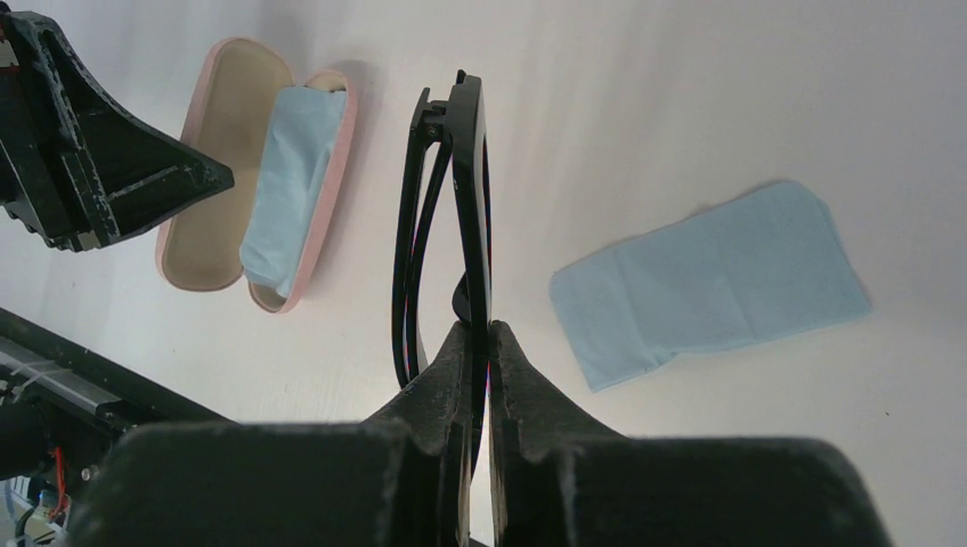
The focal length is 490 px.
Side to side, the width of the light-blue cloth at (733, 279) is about 66 mm.
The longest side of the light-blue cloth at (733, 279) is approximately 135 mm.
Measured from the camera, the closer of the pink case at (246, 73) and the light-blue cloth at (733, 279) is the light-blue cloth.
